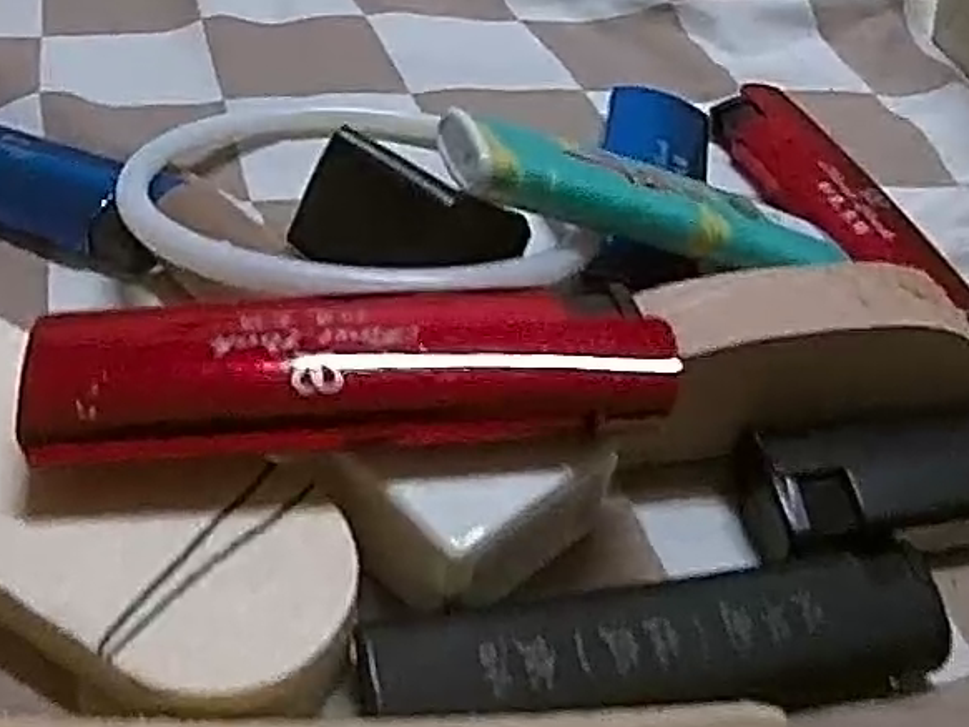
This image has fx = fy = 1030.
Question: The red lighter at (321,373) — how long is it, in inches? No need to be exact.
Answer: 3 in

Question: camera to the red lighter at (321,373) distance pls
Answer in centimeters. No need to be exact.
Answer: 12 cm

